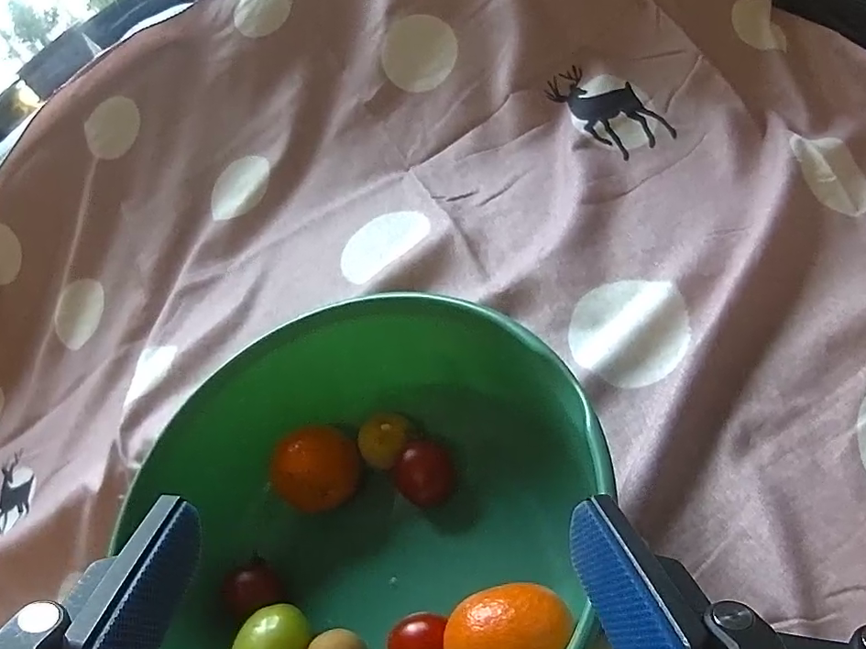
Check whether the width of the orange fruit seen at column 312, row 464 is under 3.9 inches. Return a boolean.

True

The dark tomato seen at column 252, row 588 from the green bowl seen at column 476, row 380, distance? No need to be exact.

6 inches.

